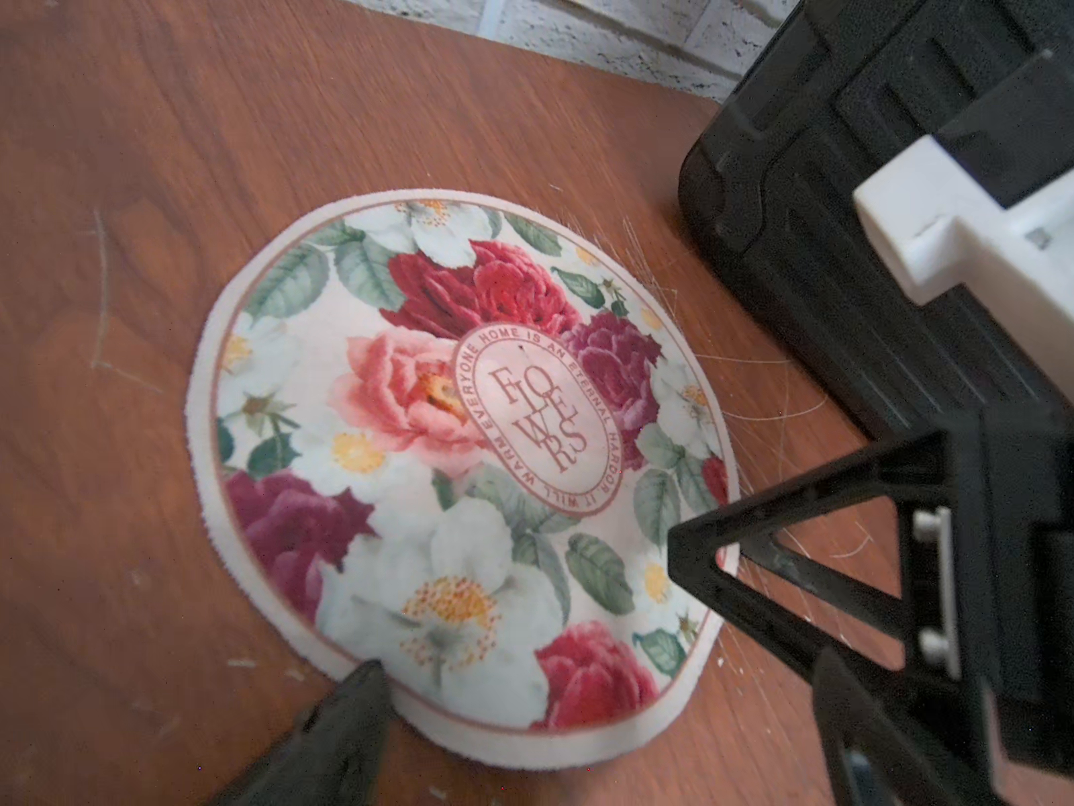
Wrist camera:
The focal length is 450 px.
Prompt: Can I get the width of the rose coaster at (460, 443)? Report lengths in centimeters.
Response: 17.2 centimeters wide.

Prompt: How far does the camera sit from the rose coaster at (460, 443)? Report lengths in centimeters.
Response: 13.2 centimeters or so.

